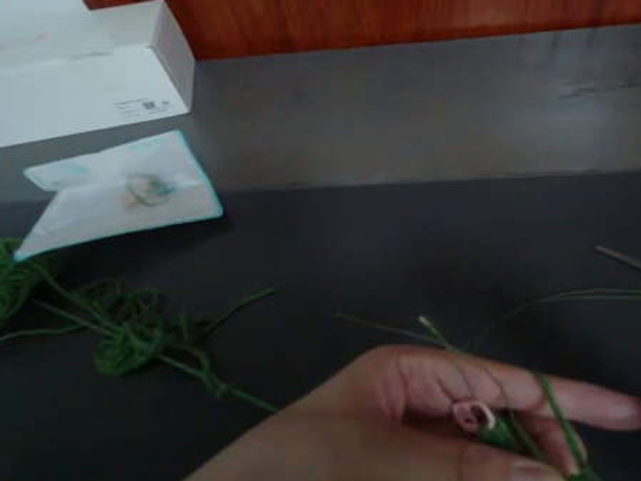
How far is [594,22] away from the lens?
0.585 metres

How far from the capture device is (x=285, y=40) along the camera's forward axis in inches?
26.14

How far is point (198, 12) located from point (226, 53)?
9.5cm

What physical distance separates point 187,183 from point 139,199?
0.157 ft

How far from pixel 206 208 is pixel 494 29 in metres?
0.584

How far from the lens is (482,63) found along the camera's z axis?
1.779ft

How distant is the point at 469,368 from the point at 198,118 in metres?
0.547

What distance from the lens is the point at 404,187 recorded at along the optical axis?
0.409m

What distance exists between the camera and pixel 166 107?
21.79 inches

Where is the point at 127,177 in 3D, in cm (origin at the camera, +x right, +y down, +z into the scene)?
(-18.7, -8.5, 44.8)

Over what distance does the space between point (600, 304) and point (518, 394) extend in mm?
176

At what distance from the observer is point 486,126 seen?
0.445 m

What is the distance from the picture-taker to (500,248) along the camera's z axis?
0.350 meters

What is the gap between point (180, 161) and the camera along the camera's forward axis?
0.473 meters

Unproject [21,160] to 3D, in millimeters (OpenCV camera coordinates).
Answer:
(-402, -146, 623)

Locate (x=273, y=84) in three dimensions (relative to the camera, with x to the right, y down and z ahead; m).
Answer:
(-0.071, -0.298, 0.610)

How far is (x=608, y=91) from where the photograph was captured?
0.454 m
